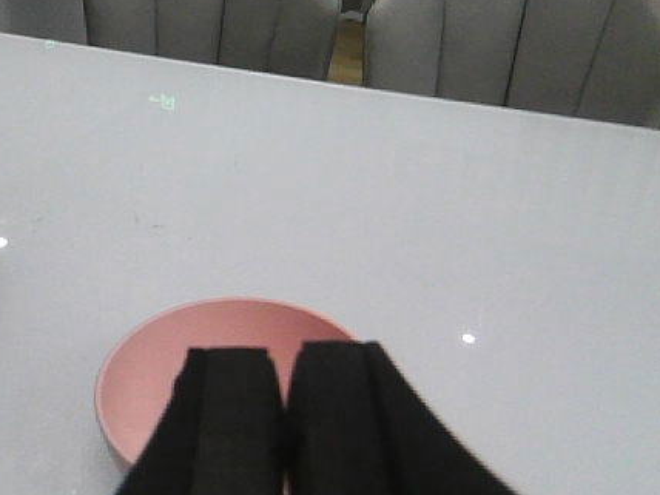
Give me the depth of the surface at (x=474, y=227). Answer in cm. ~63.2 cm
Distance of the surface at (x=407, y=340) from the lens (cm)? ~49.8 cm
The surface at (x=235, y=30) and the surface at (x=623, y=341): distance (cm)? ~97.9 cm
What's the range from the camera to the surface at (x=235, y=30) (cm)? ~131.1 cm
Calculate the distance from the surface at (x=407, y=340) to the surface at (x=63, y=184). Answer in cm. ~33.6 cm
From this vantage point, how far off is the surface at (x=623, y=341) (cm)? ~51.7 cm
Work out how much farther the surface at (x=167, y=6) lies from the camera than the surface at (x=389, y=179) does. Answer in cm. ~59.6 cm
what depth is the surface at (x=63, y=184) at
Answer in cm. ~64.3 cm
